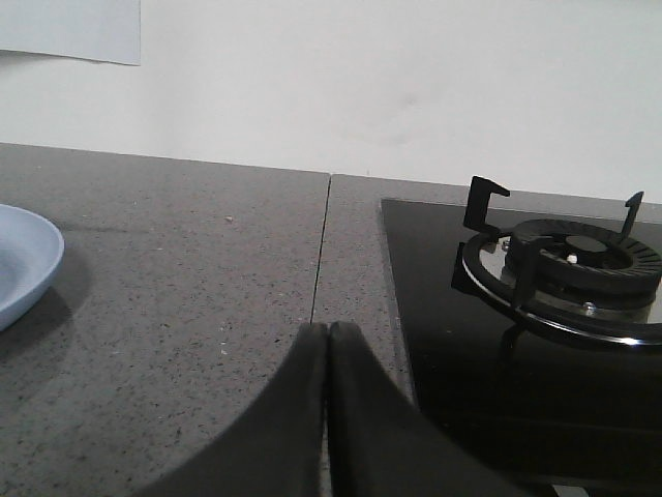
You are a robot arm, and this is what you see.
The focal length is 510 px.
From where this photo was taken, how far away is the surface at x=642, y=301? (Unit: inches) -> 14.0 in
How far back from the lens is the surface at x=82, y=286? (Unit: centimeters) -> 33.5 cm
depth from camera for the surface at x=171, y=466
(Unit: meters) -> 0.205 m
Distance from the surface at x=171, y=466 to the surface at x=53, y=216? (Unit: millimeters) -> 319 mm
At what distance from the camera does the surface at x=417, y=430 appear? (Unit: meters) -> 0.074 m
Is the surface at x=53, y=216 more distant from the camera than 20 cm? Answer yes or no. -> Yes
